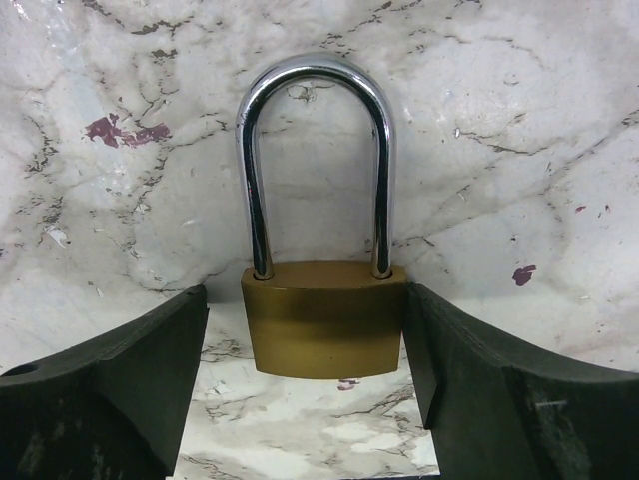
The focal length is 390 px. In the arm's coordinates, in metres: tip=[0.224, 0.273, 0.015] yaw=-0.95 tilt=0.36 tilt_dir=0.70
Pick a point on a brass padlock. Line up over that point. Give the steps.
Brass padlock: pixel (324, 317)
Where the gripper would land: (307, 294)
Offset right in the picture ≈ 0.007 m
Offset up in the picture ≈ -0.002 m
Picture right, in the arm's axes = (cos(yaw), sin(yaw)) = (cos(-0.95), sin(-0.95)) = (0.582, -0.813)
Picture up, in the arm's axes = (-sin(yaw), cos(yaw)) = (0.813, 0.582)
Move = offset right × picture right + offset up × picture up = 0.007 × (0.582, -0.813) + (-0.002) × (0.813, 0.582) = (0.002, -0.007) m
Goal = tip + move = (0.224, 0.273) + (0.002, -0.007) = (0.226, 0.266) m
Distance to move = √(0.002² + (-0.007)²) = 0.007 m
Lined up before the move (within 0.02 m)? 0.007 < 0.02, so yes
